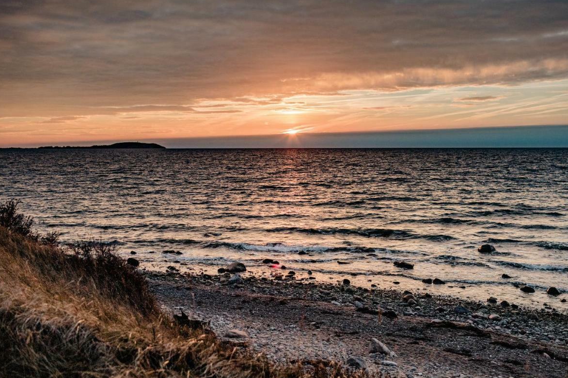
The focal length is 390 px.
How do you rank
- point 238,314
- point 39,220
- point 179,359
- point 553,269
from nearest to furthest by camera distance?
1. point 179,359
2. point 238,314
3. point 553,269
4. point 39,220

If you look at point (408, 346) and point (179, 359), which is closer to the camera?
point (179, 359)

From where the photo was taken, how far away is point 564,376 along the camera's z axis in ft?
27.2

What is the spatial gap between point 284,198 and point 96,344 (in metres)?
36.0

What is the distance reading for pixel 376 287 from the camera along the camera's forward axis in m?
14.9

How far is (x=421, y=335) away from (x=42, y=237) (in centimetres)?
1456

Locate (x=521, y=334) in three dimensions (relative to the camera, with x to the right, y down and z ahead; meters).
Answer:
(6.60, 4.04, 10.75)

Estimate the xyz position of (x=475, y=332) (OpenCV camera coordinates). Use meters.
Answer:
(5.24, 3.95, 10.60)

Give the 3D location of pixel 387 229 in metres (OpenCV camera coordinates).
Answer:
(6.73, 2.64, 25.11)

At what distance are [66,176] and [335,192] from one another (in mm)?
49216

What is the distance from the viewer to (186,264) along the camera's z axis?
18039 mm

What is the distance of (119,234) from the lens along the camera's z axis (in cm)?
2411

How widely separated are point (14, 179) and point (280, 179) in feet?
139

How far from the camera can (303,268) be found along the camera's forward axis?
57.7ft

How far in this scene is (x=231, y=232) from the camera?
24.8 m

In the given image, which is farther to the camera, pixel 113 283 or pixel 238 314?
pixel 238 314

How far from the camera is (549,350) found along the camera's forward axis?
9.63 m

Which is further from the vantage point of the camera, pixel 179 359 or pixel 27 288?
pixel 27 288

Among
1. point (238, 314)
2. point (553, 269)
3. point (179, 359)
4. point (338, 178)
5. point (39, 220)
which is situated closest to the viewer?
point (179, 359)

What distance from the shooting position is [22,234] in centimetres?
1407

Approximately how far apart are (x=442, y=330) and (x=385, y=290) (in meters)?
3.87

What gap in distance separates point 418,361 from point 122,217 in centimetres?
2581

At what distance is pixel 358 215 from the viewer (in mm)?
30803
